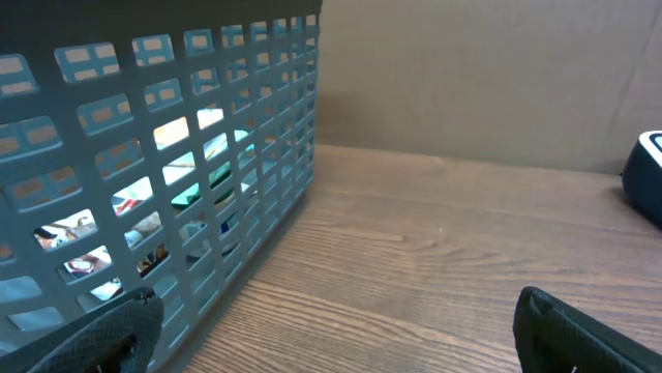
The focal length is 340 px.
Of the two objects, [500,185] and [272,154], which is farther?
[500,185]

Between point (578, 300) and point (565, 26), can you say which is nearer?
point (578, 300)

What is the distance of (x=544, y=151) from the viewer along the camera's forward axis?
551 millimetres

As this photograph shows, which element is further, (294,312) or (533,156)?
(533,156)

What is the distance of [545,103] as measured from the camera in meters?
0.52

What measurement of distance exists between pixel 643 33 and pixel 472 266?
1.307 feet

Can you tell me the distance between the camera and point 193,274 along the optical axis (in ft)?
0.82

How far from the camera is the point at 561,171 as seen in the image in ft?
1.76

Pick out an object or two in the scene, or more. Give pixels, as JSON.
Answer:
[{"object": "basket wall", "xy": [125, 115]}]

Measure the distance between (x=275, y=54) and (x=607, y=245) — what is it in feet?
1.35

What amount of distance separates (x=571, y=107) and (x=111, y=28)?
0.59 m

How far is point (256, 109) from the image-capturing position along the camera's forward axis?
285mm

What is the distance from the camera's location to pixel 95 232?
169 mm

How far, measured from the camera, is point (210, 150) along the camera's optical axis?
0.26m

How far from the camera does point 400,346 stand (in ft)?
0.90

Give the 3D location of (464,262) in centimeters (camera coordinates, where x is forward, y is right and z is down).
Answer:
(35.9, 14.2, 8.1)

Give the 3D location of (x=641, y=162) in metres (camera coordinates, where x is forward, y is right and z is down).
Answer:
(0.414, 0.385, -0.031)

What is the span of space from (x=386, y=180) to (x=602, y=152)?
13.41 inches
